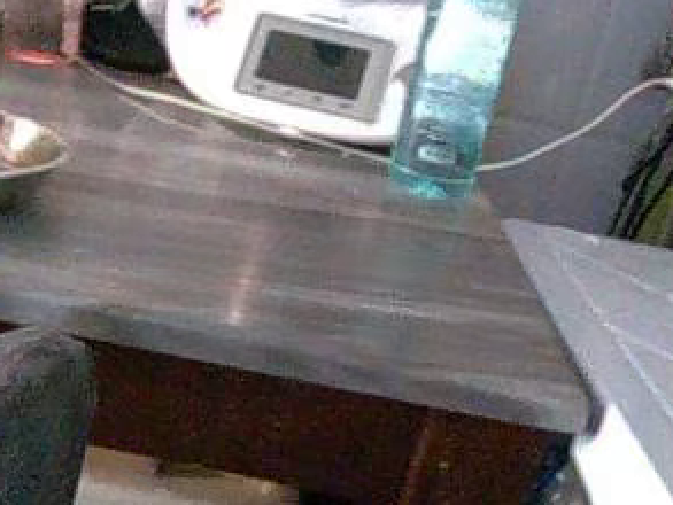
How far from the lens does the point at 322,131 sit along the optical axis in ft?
2.60

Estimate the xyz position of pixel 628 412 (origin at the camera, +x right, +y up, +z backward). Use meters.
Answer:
(0.138, -0.075, -0.438)

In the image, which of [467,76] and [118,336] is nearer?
[118,336]

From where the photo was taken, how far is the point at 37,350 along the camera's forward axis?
88 mm

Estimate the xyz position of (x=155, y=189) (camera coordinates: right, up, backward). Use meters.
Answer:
(-0.120, 0.042, -0.612)

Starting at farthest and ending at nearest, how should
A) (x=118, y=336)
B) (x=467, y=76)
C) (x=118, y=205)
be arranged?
(x=467, y=76), (x=118, y=205), (x=118, y=336)

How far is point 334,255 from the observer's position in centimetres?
56.0

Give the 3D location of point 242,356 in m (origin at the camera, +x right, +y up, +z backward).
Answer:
(-0.044, -0.049, -0.429)

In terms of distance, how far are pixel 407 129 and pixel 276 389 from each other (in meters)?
0.34

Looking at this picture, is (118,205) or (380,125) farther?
(380,125)

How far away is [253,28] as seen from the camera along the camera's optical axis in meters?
0.82

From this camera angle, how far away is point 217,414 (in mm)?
455

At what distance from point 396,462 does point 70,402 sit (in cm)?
39.9

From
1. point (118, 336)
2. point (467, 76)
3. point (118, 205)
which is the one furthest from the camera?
point (467, 76)

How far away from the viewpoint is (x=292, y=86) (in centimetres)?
80.3

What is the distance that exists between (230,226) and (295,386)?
0.505 feet

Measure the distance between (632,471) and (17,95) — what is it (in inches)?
23.32

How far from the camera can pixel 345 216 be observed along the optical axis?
646 mm

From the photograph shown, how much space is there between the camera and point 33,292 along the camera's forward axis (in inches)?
16.84

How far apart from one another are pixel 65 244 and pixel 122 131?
262mm

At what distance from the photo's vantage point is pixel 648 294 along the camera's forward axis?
0.63 metres

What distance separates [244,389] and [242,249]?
11.5 cm

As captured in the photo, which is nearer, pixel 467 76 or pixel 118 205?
pixel 118 205
